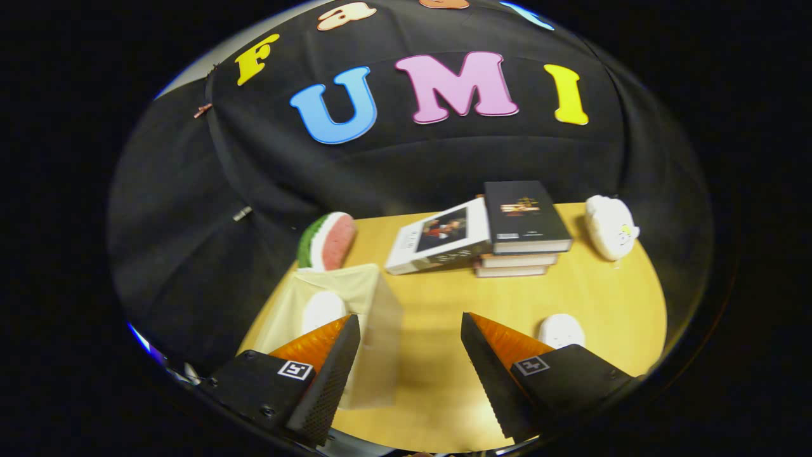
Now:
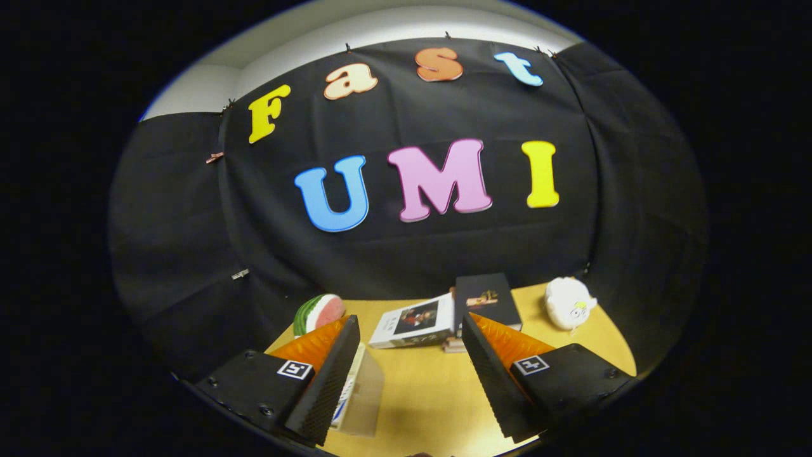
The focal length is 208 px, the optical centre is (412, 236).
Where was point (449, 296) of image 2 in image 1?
[479, 201]
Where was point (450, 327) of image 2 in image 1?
[486, 239]
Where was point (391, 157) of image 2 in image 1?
[399, 64]
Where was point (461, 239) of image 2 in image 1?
[486, 147]
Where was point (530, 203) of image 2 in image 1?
[559, 117]
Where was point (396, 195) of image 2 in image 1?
[407, 98]
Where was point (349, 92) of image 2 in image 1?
[346, 21]
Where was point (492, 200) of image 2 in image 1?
[518, 108]
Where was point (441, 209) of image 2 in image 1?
[462, 111]
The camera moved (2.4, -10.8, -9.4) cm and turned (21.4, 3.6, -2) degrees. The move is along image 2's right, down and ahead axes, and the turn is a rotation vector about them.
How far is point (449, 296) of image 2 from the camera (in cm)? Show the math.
Match in image 1: (479, 201)
Lens distortion: too large to triangulate
Depth ≈ 60.0 cm
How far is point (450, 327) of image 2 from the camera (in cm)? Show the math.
Match in image 1: (486, 239)
Lens distortion: too large to triangulate
Depth ≈ 45.5 cm
